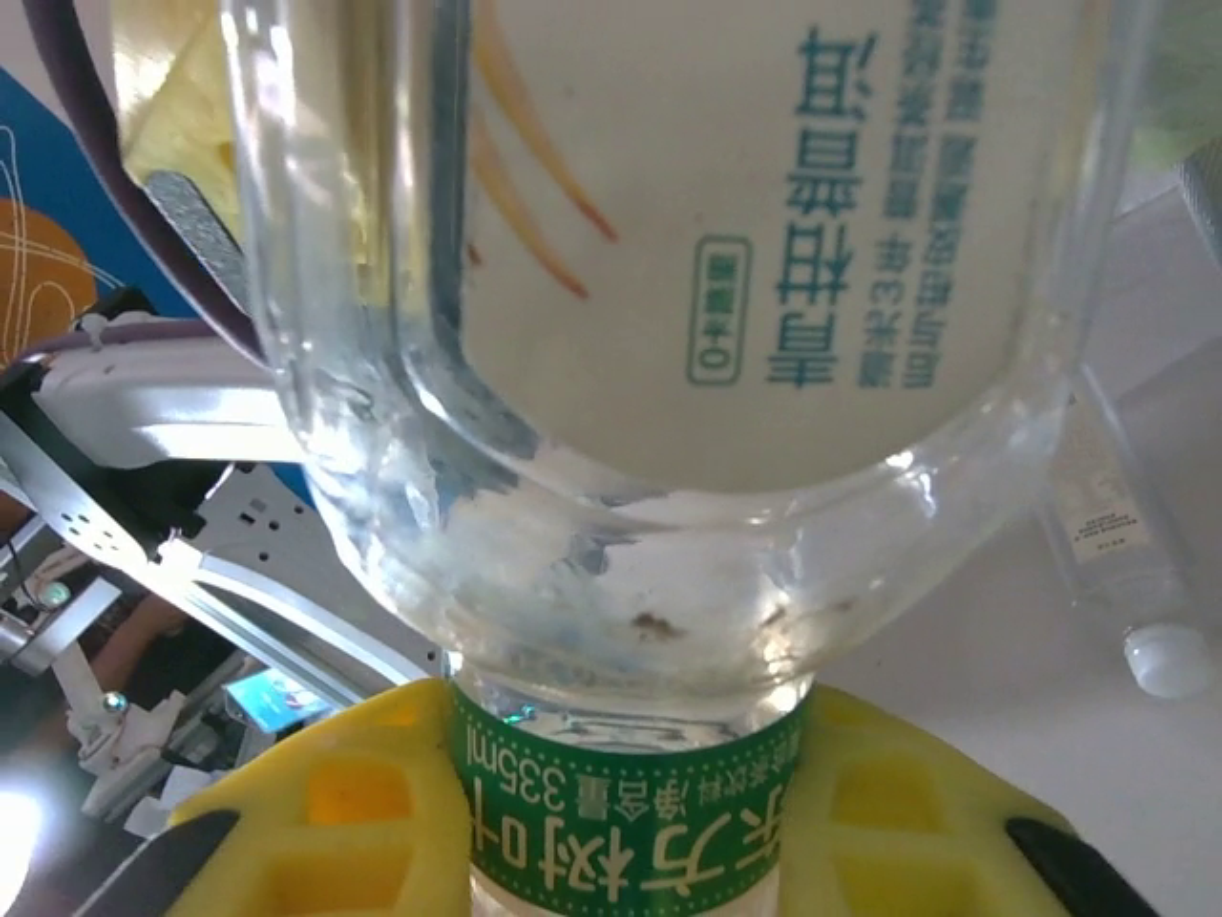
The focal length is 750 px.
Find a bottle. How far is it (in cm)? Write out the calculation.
Position in the image: (1110, 530)
Edge pixels: (1058, 563), (1168, 519)
Size in the image = √((1168 − 1058)² + (563 − 519)²) = 118 px
Actual size ≈ 5.5 cm
Distance from the camera = focal length × actual size / size in the image = 750 × 5.5 / 118 = 35.0 cm
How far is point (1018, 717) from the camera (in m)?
0.39
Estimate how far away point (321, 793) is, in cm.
6.8
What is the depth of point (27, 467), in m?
0.34
